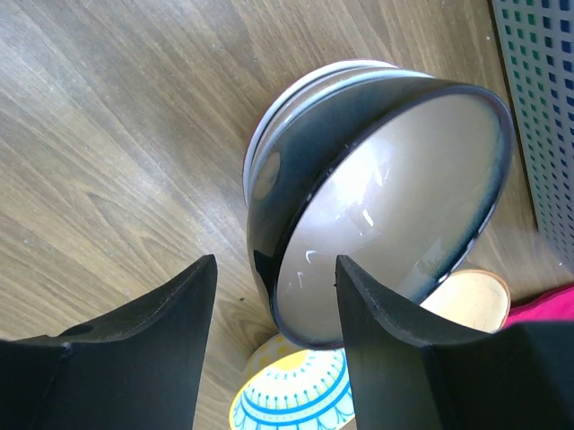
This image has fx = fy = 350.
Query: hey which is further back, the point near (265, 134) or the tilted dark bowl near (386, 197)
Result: tilted dark bowl
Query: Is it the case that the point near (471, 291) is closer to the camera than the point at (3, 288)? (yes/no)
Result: No.
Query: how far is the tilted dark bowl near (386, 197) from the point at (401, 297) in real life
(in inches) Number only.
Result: 3.5
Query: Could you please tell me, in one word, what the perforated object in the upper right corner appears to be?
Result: Basket
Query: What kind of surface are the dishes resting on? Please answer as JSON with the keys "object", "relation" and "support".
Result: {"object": "dishes", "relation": "on", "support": "wooden surface"}
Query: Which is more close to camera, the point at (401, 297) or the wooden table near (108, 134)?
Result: point at (401, 297)
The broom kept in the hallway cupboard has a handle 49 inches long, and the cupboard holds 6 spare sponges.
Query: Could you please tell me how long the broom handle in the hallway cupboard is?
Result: The broom handle is 49 inches long.
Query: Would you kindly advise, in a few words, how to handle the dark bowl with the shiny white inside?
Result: Grip its rim gently.
